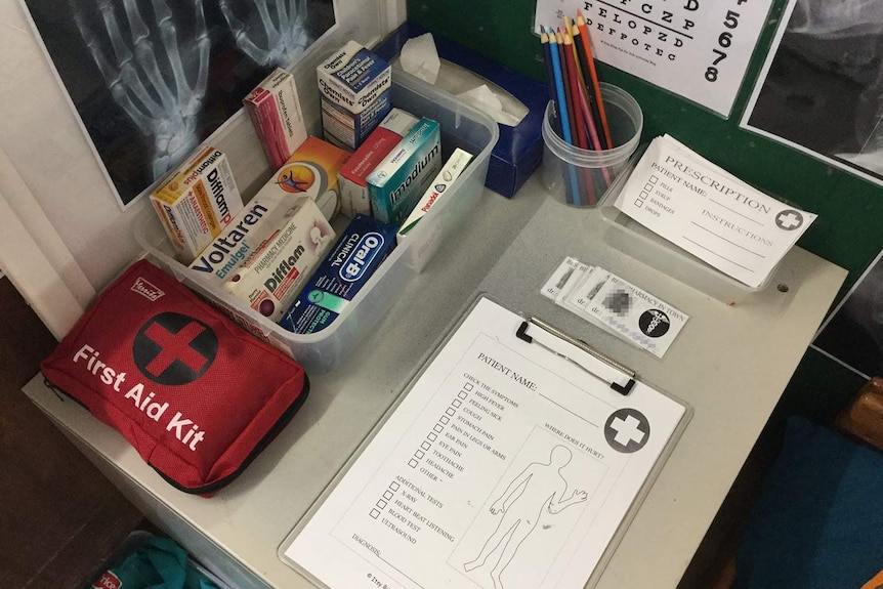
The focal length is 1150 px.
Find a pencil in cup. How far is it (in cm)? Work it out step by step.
Location: (561, 117)
Endpoints: (551, 29), (572, 203)
Apparent span = √((572 − 551)² + (203 − 29)²) = 175 px
Physical span ≈ 17.0 cm
Depth = focal length × physical span ÷ apparent span = 1150 × 17.0 ÷ 175 = 111.7 cm
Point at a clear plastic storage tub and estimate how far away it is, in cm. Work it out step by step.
Location: (396, 263)
Endpoints: (246, 325), (498, 134)
Apparent span = √((498 − 246)² + (325 − 134)²) = 316 px
Physical span ≈ 30.0 cm
Depth = focal length × physical span ÷ apparent span = 1150 × 30.0 ÷ 316 = 109.2 cm
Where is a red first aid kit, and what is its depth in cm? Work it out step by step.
Location: (176, 379)
Endpoints: (78, 322), (272, 436)
Apparent span = √((272 − 78)² + (436 − 322)²) = 225 px
Physical span ≈ 19.8 cm
Depth = focal length × physical span ÷ apparent span = 1150 × 19.8 ÷ 225 = 101.2 cm
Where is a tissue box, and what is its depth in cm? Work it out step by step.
Location: (511, 138)
Endpoints: (409, 22), (538, 165)
Apparent span = √((538 − 409)² + (165 − 22)²) = 193 px
Physical span ≈ 19.7 cm
Depth = focal length × physical span ÷ apparent span = 1150 × 19.7 ÷ 193 = 117.4 cm
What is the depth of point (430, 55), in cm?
120.5
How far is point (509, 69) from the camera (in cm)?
120.8
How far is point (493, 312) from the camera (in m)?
1.100
